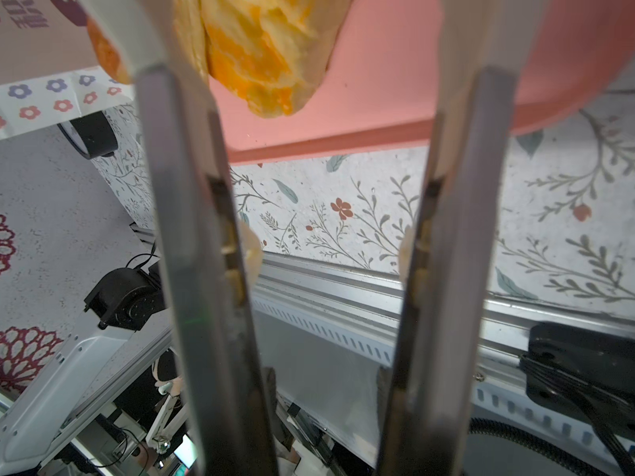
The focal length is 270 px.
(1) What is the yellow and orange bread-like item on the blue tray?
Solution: The tray is pink, not blue, and the item on it looks like a piece of bread or pastry.
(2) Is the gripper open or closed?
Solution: The gripper is open, with a clear gap between its two fingers.
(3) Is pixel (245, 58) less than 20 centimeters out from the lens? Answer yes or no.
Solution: yes
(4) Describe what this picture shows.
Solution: Two gripper fingers reach over a table with a floral-patterned cover, where a yellow and orange bread-like item sits on a pink tray, with metal framing, cables and a robot arm also in view.
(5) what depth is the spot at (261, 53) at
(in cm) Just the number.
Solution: 11.6
